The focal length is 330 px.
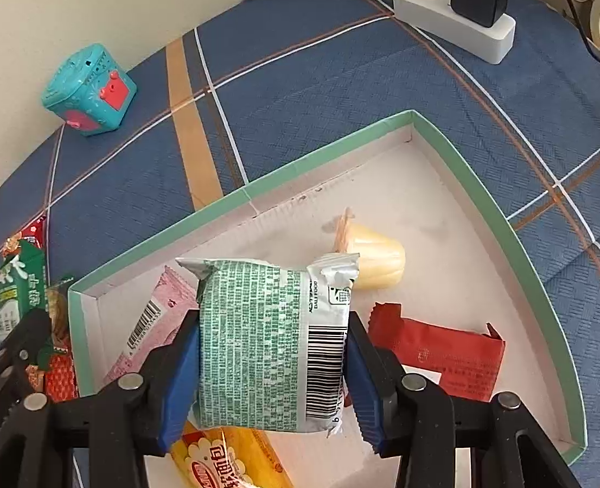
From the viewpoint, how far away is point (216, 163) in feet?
0.834

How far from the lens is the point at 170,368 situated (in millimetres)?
79

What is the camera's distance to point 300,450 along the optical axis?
0.553 ft

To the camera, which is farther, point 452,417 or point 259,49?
point 259,49

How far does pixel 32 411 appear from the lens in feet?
0.173

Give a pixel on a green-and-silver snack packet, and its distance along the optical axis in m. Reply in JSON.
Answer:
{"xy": [270, 337], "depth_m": 0.103}

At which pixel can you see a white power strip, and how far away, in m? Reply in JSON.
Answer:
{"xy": [452, 17], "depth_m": 0.213}

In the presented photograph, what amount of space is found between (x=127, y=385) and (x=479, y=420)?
89 millimetres

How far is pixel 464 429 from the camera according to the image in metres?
0.066

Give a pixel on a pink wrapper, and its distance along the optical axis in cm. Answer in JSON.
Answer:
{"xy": [154, 321], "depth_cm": 18.0}

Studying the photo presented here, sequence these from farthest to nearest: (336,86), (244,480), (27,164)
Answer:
1. (27,164)
2. (336,86)
3. (244,480)

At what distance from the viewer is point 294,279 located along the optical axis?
0.361 ft

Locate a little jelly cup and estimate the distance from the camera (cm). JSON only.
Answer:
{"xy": [371, 255], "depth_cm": 16.7}

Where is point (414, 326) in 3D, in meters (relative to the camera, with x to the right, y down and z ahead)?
(0.056, 0.040, 0.152)

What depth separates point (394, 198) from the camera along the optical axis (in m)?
0.206

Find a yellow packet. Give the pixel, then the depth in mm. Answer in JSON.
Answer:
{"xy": [241, 483], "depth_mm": 130}

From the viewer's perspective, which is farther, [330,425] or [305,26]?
[305,26]

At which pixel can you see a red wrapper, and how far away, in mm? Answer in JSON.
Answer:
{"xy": [441, 353], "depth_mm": 144}

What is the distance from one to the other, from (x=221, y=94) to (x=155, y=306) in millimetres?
199

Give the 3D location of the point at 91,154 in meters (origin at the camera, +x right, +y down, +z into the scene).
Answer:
(-0.236, -0.101, 0.317)

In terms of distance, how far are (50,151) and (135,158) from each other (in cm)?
21.4

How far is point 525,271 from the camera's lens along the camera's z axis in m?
0.147

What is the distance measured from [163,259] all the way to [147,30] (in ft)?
1.041
